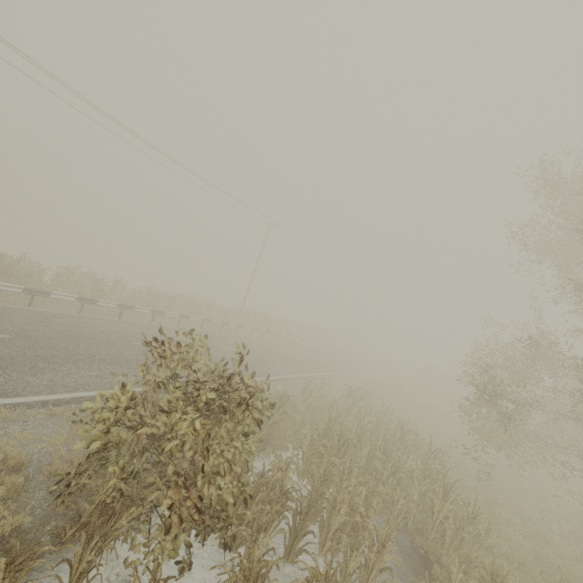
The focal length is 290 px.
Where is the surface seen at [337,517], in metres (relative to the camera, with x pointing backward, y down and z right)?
(-6.41, 4.98, 1.01)

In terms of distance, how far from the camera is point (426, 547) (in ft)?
25.7

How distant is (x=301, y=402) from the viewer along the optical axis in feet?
42.0

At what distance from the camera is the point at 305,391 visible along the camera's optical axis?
12852 millimetres

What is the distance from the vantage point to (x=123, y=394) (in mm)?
4805

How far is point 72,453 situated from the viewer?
5.93m

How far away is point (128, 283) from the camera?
3206cm

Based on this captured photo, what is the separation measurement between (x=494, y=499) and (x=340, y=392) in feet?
27.2

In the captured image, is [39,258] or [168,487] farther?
[39,258]

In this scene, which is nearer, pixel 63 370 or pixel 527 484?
pixel 63 370

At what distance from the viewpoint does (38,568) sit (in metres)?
4.30

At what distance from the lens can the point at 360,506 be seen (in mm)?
6363

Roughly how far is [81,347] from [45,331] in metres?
1.55

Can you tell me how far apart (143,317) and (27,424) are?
1257 cm

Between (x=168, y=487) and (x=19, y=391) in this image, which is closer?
(x=168, y=487)

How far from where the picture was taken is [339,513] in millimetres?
6410

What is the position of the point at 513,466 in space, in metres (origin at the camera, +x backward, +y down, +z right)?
(-11.45, 6.89, 8.72)

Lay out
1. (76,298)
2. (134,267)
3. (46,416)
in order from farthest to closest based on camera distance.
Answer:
(134,267) → (76,298) → (46,416)

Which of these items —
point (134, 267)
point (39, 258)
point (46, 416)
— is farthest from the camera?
point (134, 267)
